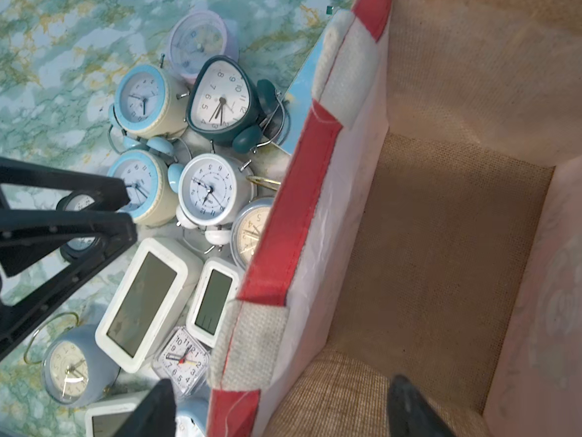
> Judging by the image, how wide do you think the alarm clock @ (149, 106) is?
8.7 cm
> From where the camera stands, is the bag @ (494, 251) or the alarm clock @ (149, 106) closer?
the bag
